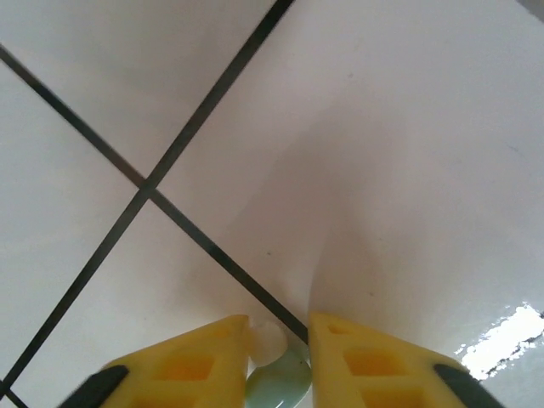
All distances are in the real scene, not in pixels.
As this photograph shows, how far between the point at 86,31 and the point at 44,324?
3.85 inches

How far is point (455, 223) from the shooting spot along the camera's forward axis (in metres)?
0.083

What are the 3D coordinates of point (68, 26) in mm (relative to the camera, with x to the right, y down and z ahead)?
(-60, -53, 98)

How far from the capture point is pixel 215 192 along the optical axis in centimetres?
9.6

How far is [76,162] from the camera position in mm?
104

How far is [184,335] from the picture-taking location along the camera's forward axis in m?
0.077

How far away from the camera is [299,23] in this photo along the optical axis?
0.084m

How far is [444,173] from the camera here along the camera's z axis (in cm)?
8.2

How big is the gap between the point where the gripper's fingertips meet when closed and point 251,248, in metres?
0.024

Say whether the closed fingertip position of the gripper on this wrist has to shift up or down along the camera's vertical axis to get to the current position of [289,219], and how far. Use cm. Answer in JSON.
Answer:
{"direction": "up", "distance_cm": 3.1}

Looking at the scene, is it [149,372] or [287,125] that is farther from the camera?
[287,125]

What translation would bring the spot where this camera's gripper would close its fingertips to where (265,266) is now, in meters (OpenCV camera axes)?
(-0.004, -0.018, 0.003)

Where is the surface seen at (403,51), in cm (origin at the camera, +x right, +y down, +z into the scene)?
(3.2, -3.8, 8.0)

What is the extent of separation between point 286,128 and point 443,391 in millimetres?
66

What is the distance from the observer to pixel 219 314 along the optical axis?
101 millimetres

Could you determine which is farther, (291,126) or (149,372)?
(291,126)

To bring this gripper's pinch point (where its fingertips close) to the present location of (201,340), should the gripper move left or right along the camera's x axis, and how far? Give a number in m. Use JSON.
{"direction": "left", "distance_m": 0.018}

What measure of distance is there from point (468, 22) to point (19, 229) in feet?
0.477

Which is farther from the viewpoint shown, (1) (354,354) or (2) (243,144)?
(2) (243,144)

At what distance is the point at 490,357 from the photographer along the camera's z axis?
0.086m

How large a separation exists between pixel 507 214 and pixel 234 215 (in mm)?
69

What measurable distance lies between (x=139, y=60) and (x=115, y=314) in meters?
0.080

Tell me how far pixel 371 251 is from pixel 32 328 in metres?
0.119

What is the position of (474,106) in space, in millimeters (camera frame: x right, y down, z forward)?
(48, -24, 78)

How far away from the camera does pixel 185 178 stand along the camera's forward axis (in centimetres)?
9.7
